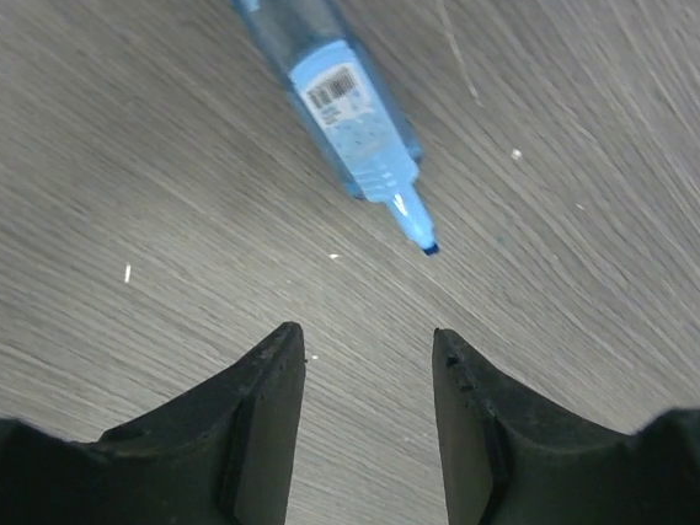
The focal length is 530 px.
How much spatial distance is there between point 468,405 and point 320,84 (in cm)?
9.9

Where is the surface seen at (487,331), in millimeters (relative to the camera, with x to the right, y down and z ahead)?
(58, 29, 220)

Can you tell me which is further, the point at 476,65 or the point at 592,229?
the point at 592,229

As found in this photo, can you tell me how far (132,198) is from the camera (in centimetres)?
16.9

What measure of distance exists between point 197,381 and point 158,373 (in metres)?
0.01

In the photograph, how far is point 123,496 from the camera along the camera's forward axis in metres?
0.05

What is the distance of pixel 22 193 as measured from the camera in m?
0.16

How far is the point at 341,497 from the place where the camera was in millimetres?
255

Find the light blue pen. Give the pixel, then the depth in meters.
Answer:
(346, 92), 0.150 meters

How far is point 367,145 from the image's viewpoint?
15.9 cm

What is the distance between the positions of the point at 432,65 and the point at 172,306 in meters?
0.12

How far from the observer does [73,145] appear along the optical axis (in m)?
0.16

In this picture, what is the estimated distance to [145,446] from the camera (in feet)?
0.22

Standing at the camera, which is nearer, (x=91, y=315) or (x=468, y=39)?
(x=468, y=39)

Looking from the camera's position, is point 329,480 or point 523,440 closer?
point 523,440

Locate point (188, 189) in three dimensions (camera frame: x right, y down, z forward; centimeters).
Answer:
(-5.1, -2.3, 17.1)

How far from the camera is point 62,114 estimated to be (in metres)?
0.15

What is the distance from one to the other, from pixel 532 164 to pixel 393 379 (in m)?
0.10
